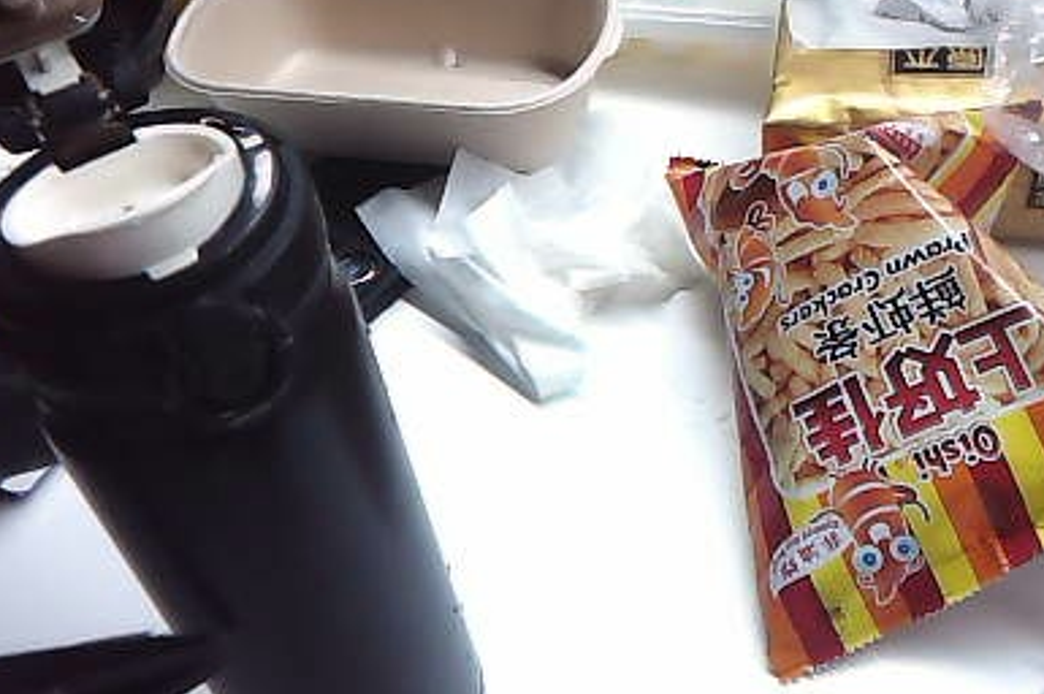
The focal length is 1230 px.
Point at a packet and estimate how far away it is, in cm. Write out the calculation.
Pixel: (942, 426)
Edges: (815, 146), (1009, 567)
Size in pixels = sqrt((1009 - 815)^2 + (567 - 146)^2) = 464 px
True size ≈ 14.3 cm
Depth = focal length * true size / size in pixels = 1230 * 14.3 / 464 = 37.9 cm
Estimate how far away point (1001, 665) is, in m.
0.36
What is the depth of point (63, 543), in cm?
41.1
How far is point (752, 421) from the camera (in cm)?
39.4
